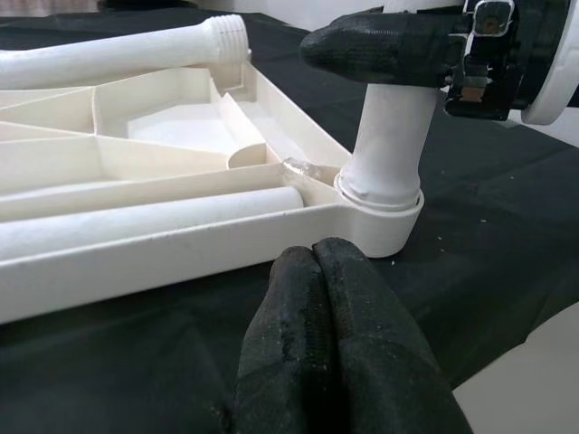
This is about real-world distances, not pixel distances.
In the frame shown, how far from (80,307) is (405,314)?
0.164 meters

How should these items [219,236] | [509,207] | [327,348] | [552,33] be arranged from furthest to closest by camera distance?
[509,207] → [219,236] → [552,33] → [327,348]

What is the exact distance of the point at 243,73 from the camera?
398 millimetres

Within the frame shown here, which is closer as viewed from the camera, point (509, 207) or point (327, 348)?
point (327, 348)

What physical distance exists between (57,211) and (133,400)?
10.1 centimetres

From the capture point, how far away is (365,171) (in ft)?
0.676

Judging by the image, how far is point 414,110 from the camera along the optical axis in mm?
173

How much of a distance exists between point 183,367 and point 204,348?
0.012 m

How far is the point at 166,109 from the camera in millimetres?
347

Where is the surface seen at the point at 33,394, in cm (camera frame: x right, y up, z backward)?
(-10.7, -7.2, -14.9)

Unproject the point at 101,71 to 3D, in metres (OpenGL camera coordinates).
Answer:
(-0.178, 0.136, -0.338)

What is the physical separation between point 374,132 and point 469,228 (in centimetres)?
12.2

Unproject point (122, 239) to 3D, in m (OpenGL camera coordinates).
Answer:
(-0.082, -0.010, -0.175)

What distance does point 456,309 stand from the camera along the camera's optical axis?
0.208 metres

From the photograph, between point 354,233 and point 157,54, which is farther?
point 157,54

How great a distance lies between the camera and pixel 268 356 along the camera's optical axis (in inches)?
2.35

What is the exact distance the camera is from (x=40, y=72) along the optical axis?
320 millimetres

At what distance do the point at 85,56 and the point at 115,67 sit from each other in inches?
0.99

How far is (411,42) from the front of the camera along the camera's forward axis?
146 millimetres

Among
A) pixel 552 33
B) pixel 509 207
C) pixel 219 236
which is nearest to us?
pixel 552 33

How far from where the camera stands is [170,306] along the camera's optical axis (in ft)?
0.613

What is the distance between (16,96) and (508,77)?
13.02 inches

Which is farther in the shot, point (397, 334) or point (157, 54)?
point (157, 54)
